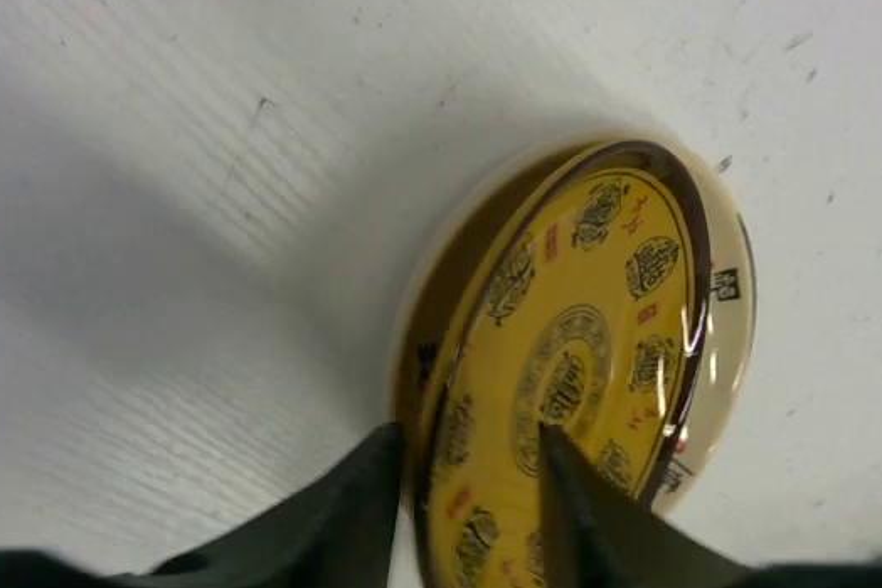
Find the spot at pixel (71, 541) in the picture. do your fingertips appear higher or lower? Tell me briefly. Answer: In the picture, the fingertips appear higher than the spot at pixel (71, 541).
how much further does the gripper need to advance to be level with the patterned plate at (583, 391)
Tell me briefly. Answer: The axial distance from the jaws to the patterned plate at (583, 391) is 5.6 centimetres.
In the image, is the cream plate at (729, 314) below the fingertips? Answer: No.
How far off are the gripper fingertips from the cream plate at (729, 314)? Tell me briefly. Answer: The Euclidean distance from the gripper fingertips to the cream plate at (729, 314) is 13.7 centimetres.
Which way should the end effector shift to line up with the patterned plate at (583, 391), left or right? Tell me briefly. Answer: Horizontally, the patterned plate at (583, 391) is offset from the gripper to the right.
